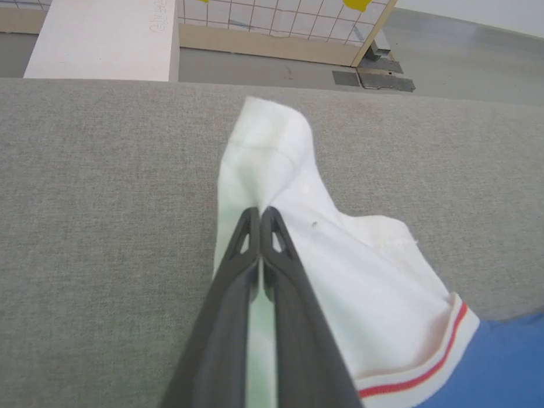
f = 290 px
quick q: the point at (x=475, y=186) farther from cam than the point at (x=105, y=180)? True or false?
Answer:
true
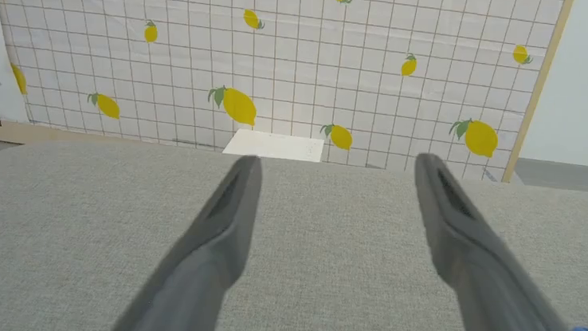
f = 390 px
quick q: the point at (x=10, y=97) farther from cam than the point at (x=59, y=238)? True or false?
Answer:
true
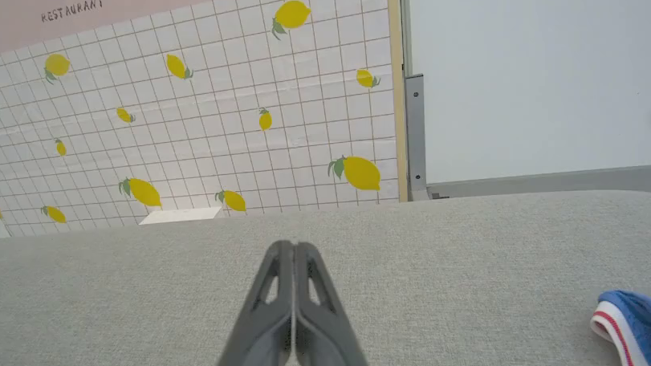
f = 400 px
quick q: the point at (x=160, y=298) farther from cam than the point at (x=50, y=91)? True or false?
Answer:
false
